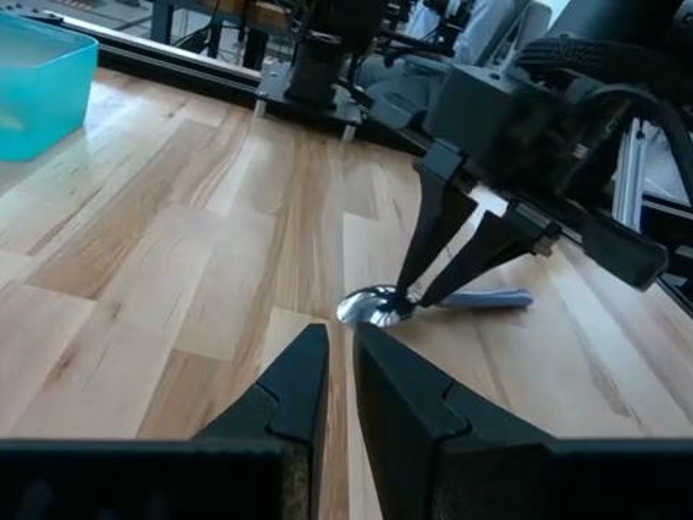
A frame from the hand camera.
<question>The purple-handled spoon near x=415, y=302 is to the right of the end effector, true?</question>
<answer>Yes</answer>
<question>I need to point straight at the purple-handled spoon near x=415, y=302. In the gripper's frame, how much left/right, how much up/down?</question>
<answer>Right: 6.1 cm, down: 6.9 cm</answer>
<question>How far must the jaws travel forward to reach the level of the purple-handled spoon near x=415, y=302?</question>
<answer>17.5 cm</answer>
